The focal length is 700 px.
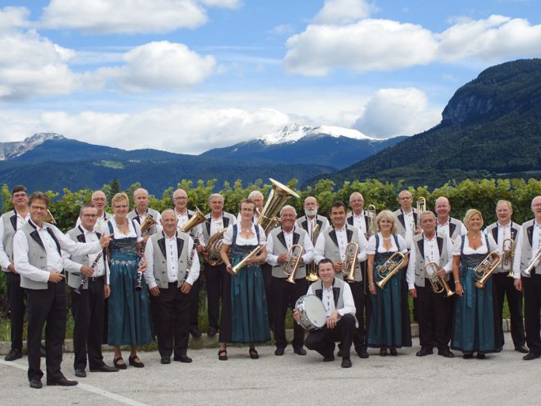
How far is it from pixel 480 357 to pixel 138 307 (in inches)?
175

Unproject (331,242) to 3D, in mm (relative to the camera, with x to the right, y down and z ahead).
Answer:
(836, 540, 9583)

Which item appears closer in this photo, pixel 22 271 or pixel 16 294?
pixel 22 271

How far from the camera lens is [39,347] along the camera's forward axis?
7647 millimetres

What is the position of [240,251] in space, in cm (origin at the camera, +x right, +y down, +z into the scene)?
(-41, 64, 939)

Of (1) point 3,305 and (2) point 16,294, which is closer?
(2) point 16,294

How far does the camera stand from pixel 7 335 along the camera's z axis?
9.78 meters

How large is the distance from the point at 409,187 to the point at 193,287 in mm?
5023

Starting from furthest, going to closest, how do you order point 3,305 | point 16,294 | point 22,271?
point 3,305
point 16,294
point 22,271

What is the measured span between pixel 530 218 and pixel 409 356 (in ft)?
16.5

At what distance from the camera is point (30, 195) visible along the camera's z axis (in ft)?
26.4

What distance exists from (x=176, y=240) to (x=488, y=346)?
4.25m

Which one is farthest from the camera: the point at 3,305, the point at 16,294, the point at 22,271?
the point at 3,305

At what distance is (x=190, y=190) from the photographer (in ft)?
40.3

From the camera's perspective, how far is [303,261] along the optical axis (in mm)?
9713

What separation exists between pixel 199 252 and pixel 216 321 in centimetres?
106

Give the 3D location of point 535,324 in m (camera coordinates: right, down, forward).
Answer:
(3.42, 1.56, 9.03)

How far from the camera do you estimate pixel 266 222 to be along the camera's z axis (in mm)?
10260

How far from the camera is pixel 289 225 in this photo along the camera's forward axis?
9.75m

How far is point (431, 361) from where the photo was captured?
8.92 m

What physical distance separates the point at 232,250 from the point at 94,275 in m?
1.93

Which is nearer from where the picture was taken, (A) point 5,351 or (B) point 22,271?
(B) point 22,271

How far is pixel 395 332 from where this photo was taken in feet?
30.5
